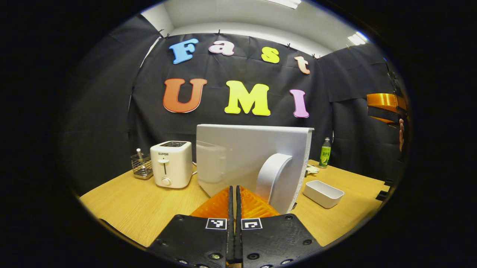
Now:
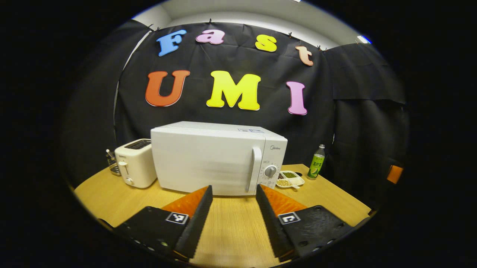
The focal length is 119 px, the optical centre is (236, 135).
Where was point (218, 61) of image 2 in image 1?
[232, 72]
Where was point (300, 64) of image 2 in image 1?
[300, 73]
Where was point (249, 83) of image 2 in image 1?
[259, 92]
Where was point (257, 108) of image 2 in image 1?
[268, 113]
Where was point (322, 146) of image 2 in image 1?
[327, 139]
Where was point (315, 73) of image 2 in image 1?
[312, 80]
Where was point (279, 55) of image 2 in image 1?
[281, 66]
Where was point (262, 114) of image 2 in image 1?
[273, 118]
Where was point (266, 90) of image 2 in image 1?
[274, 97]
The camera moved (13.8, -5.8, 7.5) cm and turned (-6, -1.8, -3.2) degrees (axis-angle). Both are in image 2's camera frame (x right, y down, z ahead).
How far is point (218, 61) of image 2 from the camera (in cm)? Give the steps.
Same point in image 1: (232, 72)
Lens distortion: too large to triangulate
Depth ≈ 64.0 cm
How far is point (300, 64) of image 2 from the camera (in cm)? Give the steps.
Same point in image 1: (300, 73)
Lens distortion: too large to triangulate
Depth ≈ 68.4 cm
